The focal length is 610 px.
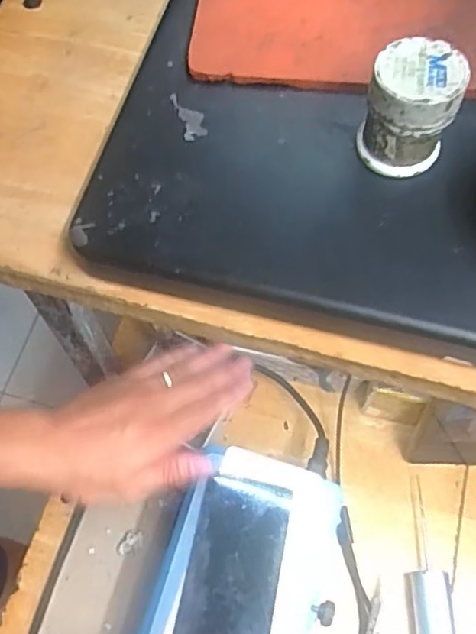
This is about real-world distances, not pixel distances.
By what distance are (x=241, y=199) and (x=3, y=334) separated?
1.346 metres

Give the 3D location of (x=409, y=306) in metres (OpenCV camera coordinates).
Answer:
(0.066, -0.004, 0.236)

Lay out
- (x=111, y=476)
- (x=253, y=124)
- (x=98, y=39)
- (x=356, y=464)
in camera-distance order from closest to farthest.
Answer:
(x=253, y=124) → (x=98, y=39) → (x=111, y=476) → (x=356, y=464)

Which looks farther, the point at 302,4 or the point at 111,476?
the point at 111,476

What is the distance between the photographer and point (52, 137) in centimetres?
30.0

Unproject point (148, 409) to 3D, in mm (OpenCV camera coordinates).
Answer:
(-68, 70, 455)

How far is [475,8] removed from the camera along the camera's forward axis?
0.284 m

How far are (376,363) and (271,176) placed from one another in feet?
0.299

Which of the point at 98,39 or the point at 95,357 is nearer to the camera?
the point at 98,39

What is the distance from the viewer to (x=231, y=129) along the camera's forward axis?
10.69 inches

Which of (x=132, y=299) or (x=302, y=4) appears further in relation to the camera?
(x=302, y=4)

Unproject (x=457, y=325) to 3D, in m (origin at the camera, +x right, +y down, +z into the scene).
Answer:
(0.082, 0.003, 0.231)

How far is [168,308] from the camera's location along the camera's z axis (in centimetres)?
25.9

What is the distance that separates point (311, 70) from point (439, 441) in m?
0.409

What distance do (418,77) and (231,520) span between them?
0.352m

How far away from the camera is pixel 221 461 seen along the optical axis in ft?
1.595

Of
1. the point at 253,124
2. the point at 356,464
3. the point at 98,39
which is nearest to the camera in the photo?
the point at 253,124

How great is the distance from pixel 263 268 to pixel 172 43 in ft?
0.426

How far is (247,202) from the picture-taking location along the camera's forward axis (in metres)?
0.259

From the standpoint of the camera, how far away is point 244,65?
11.02 inches

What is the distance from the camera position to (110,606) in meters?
0.560

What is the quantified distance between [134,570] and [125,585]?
0.016 meters

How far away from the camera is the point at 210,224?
253 millimetres
